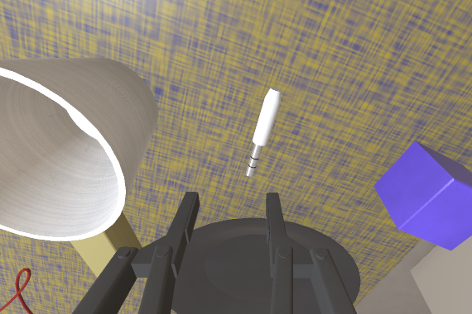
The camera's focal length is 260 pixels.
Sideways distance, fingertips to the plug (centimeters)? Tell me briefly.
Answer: Maybe 1.8 centimeters to the right.
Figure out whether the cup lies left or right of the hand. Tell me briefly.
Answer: Left, that's it.
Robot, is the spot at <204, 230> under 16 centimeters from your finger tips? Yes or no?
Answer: Yes.
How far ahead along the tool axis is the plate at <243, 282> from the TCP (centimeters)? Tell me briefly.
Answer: 4.9 centimeters along the approach axis.
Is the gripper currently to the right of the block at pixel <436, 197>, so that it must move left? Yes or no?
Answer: No.
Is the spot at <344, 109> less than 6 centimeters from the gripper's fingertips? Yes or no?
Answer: No.
